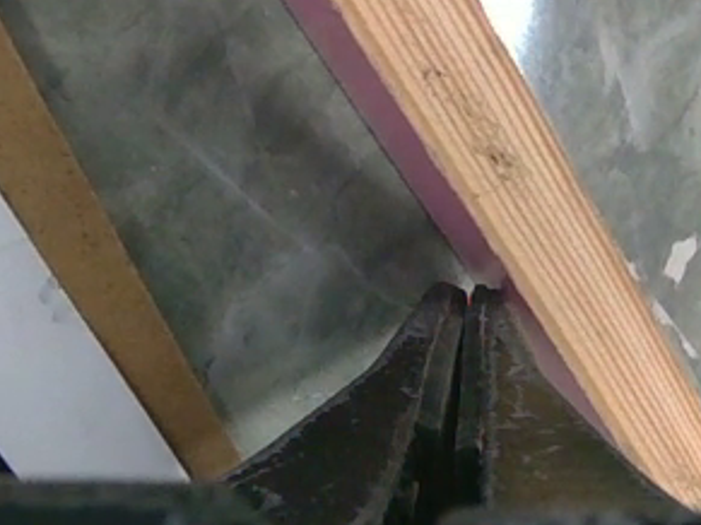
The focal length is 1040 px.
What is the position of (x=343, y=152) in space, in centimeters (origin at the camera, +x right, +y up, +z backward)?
(0.0, 1.5, -14.3)

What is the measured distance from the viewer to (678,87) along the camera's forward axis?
0.534 feet

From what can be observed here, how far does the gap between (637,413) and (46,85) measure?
96 mm

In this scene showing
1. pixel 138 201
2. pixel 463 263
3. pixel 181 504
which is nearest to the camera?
pixel 181 504

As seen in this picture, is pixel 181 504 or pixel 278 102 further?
pixel 278 102

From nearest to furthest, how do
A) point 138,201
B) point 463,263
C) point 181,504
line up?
point 181,504 → point 138,201 → point 463,263

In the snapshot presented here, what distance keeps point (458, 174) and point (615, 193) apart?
0.042 meters

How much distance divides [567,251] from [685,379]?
3.5 centimetres

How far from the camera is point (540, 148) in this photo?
13.6 cm

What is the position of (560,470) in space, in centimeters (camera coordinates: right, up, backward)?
(1.7, -1.7, -8.3)

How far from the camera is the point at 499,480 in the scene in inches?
3.17

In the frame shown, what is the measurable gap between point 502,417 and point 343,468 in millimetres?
17

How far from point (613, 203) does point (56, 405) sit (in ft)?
0.289

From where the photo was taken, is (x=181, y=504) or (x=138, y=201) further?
(x=138, y=201)

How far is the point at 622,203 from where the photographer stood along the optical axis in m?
0.166

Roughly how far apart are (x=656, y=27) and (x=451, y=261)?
0.049m

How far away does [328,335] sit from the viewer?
6.00 inches

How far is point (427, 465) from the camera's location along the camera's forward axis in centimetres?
8.6

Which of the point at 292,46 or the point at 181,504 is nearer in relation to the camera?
the point at 181,504

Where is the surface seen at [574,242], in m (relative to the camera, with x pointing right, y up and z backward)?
(0.032, 0.003, -0.144)

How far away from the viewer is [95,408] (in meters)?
0.137

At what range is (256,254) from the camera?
14.3 centimetres

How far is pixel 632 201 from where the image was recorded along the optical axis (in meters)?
0.167
